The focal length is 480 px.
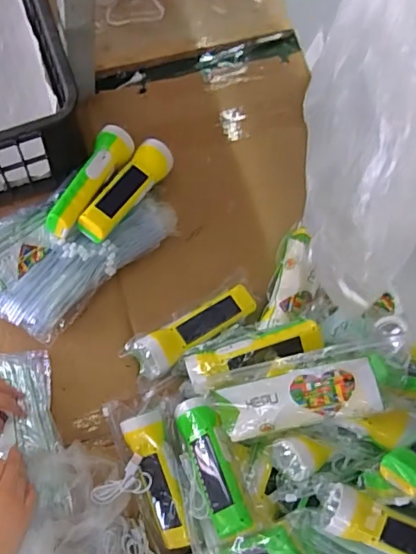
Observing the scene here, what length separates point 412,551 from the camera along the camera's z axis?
48.4cm

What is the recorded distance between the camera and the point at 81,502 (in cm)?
54.9

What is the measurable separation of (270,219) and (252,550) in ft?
1.490

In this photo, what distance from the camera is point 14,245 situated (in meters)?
0.622

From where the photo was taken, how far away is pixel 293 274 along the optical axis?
695 mm

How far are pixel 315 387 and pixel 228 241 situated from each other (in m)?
0.281

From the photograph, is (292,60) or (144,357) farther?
(292,60)

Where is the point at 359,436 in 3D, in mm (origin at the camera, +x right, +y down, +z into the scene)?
(164, 185, 559)

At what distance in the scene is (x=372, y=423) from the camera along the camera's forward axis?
0.552m

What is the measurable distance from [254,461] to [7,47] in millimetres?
708

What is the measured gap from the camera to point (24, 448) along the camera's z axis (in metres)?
0.570

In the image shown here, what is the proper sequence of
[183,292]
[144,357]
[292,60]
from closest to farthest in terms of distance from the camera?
1. [144,357]
2. [183,292]
3. [292,60]

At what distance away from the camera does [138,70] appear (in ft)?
2.692

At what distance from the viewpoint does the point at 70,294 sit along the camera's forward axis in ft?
2.073

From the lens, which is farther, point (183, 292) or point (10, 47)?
point (10, 47)

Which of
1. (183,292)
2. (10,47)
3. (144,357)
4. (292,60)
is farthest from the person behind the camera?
(292,60)

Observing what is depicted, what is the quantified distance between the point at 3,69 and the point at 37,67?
0.198 feet

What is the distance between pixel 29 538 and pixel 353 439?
1.289ft

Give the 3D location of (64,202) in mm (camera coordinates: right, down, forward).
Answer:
(-190, -91, 628)

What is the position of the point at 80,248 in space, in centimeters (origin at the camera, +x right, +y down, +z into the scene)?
(-17.4, -3.3, 64.2)

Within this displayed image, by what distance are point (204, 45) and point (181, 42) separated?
0.121 ft

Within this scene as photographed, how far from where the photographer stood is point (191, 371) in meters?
0.610
